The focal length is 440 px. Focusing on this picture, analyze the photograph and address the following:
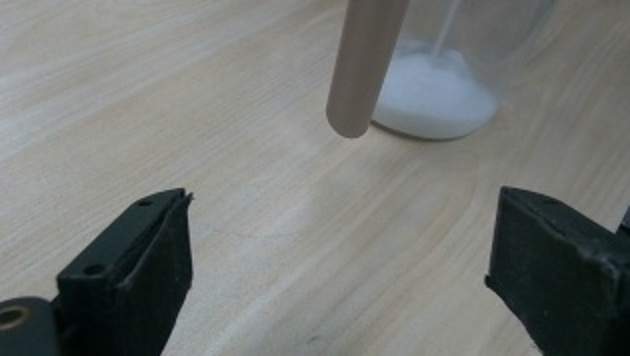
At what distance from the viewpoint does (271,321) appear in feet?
0.452

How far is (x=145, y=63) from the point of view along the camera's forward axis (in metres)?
0.211

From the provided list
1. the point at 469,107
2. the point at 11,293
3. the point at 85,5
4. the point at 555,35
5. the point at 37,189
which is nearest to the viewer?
the point at 11,293

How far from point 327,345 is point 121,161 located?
0.351ft

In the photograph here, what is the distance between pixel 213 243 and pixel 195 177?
0.031m

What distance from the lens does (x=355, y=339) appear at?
0.450ft

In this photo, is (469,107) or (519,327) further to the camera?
(469,107)

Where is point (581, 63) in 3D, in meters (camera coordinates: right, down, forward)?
(0.154, -0.066, 0.252)

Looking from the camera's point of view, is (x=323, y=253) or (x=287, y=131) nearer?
(x=323, y=253)

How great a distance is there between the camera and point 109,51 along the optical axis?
0.213 meters

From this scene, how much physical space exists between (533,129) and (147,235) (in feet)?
0.635

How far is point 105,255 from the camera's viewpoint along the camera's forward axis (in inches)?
2.73

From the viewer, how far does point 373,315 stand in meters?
0.143

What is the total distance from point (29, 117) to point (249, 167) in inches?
3.81

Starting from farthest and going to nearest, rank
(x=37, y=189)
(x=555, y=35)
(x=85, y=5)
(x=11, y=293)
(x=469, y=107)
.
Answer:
(x=555, y=35) → (x=85, y=5) → (x=469, y=107) → (x=37, y=189) → (x=11, y=293)

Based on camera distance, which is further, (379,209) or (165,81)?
(165,81)

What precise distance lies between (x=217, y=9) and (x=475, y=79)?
15.1 cm

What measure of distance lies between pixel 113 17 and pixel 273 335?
19.2 cm

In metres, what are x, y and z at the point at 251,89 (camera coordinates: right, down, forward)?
(-0.031, -0.042, 0.207)

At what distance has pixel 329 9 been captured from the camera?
10.21 inches

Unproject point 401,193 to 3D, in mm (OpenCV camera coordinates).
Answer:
(35, 6, 177)

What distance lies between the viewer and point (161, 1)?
0.805 ft

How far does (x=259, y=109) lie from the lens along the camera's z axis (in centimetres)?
19.9
